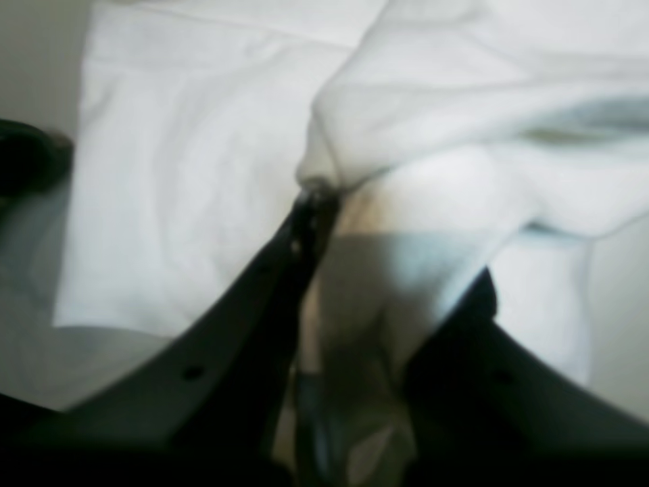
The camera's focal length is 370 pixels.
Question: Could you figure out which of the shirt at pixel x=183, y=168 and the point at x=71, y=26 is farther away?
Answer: Farther: the point at x=71, y=26

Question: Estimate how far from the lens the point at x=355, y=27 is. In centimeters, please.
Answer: Around 18.2 centimetres.

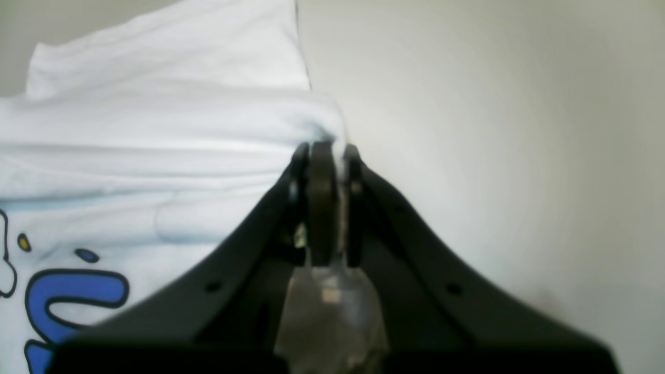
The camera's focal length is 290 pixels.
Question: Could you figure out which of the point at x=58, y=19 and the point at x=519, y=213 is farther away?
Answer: Farther: the point at x=58, y=19

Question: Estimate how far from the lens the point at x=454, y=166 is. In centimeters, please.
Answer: Around 13.8 centimetres.

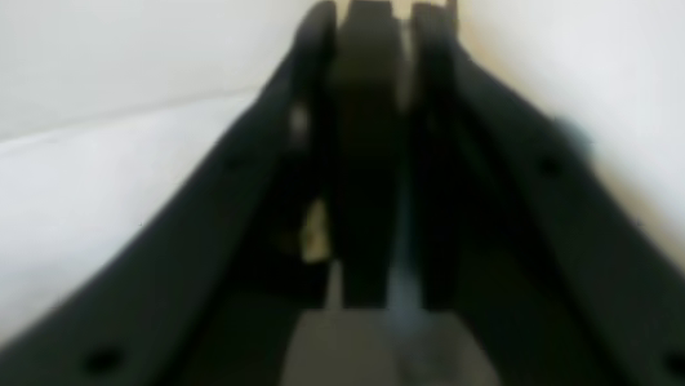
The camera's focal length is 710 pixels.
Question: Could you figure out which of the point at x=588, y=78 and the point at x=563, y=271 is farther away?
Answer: Farther: the point at x=588, y=78

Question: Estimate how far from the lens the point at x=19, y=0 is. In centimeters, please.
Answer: Around 12.9 centimetres.

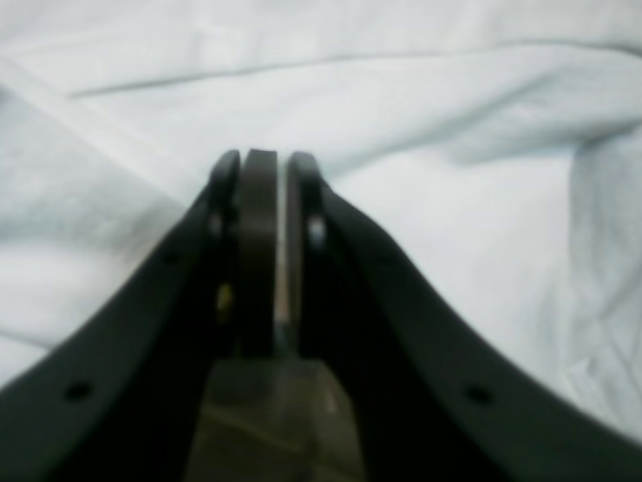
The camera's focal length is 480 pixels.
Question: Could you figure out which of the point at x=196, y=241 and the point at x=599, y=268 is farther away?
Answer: Farther: the point at x=599, y=268

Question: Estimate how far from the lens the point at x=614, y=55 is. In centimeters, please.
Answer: Around 15.2 centimetres.

